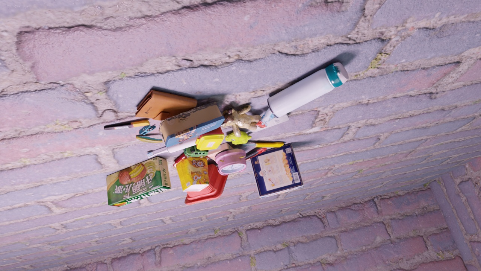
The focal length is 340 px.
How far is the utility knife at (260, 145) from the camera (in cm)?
132.5
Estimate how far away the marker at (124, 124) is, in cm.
96.0
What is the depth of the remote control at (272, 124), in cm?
114.1
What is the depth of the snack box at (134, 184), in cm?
125.4
